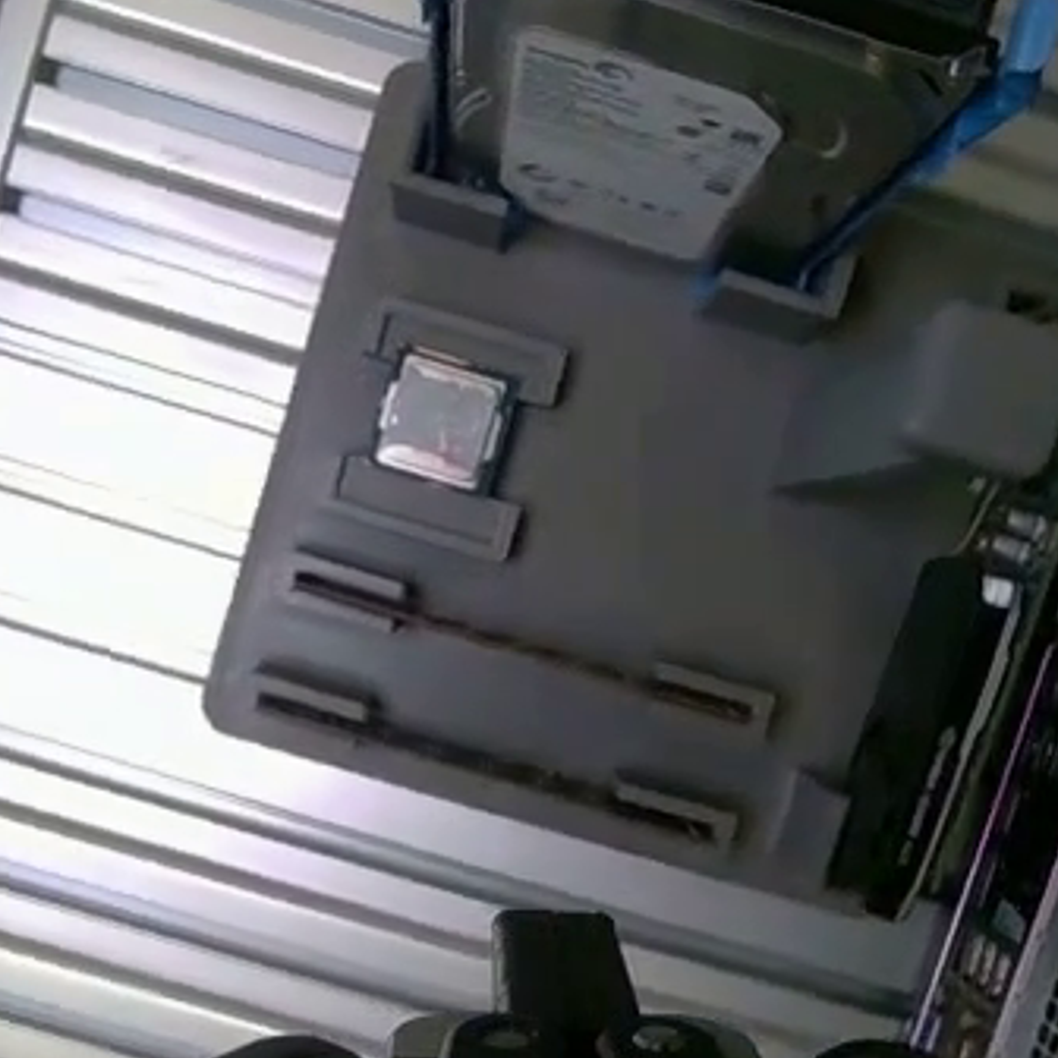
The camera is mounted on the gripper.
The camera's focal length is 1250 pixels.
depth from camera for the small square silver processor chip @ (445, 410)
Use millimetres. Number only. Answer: 353
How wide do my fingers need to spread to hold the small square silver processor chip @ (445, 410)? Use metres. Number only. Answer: 0.034
